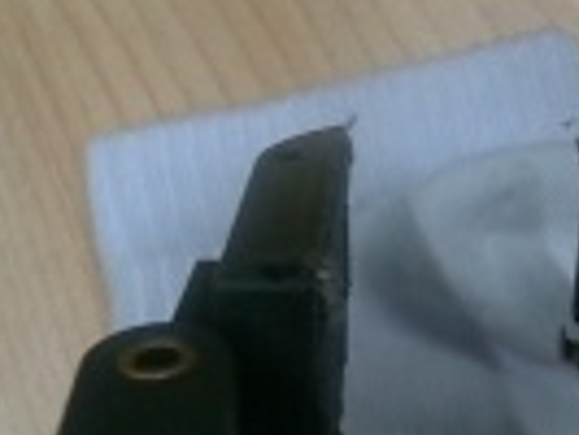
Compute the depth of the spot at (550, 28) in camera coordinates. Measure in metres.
0.141 metres
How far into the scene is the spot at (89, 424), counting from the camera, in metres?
0.066 metres
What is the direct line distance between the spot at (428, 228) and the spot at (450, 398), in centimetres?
2.5 centimetres
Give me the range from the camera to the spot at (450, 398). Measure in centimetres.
12.0 centimetres
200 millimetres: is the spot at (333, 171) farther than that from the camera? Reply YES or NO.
NO
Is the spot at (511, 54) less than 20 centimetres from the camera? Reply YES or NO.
YES
